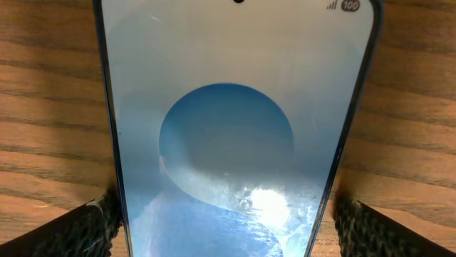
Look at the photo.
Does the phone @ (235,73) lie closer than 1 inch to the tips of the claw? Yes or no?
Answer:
No
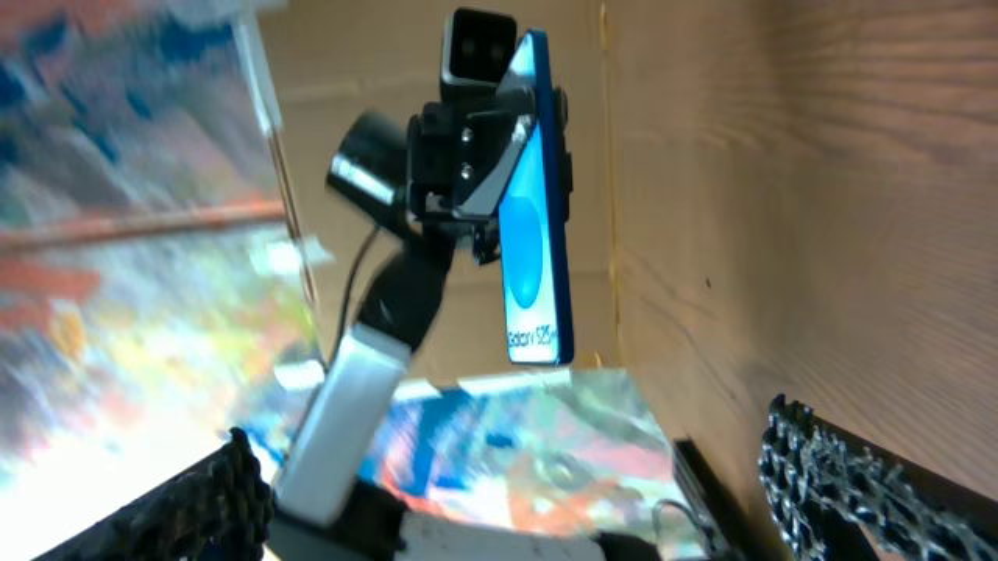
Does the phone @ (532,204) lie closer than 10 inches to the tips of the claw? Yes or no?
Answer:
Yes
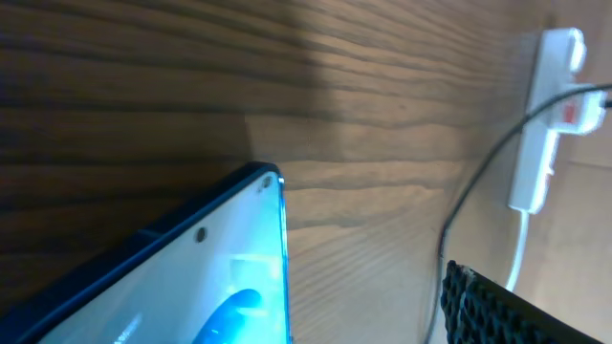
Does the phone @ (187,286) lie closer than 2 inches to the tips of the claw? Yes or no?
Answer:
Yes
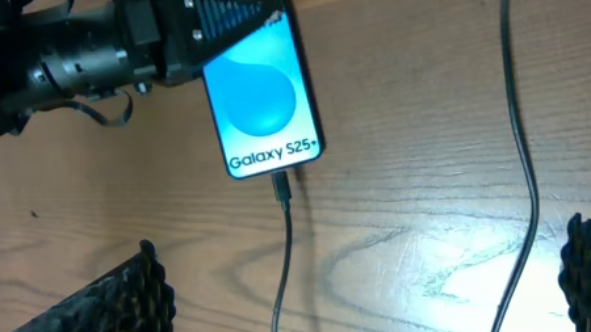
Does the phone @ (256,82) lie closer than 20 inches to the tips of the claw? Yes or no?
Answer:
Yes
